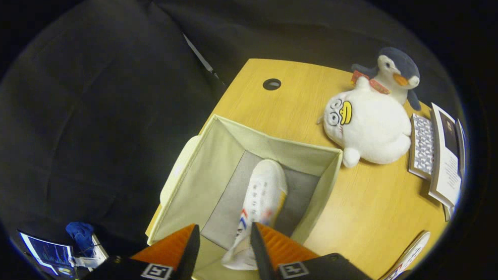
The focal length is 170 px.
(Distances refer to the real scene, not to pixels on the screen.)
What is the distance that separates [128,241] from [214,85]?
51.36 inches

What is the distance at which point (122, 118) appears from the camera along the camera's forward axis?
56.1 cm

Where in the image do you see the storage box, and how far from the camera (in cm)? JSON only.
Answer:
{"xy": [220, 174], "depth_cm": 34.0}

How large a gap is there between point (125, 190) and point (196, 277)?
2.523ft

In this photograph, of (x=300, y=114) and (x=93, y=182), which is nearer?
(x=300, y=114)

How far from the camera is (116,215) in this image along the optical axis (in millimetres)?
613

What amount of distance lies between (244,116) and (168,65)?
20.03 inches

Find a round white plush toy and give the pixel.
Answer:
(369, 128)

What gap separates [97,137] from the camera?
48.5cm

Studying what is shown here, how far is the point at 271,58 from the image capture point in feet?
2.01

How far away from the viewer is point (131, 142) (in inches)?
24.98

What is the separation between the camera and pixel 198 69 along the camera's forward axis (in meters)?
0.79

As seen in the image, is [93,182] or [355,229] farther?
[93,182]

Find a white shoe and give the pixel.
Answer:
[258, 204]

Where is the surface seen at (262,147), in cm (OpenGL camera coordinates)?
(2.5, -1.4, -30.0)

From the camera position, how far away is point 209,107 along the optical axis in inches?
37.77

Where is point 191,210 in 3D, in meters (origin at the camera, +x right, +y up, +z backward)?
(-0.106, -0.154, -0.273)

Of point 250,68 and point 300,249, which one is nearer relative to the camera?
point 300,249

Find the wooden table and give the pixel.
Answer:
(367,204)

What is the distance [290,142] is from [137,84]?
0.70 meters

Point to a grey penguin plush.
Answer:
(395,72)

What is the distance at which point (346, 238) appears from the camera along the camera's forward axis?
0.787 ft
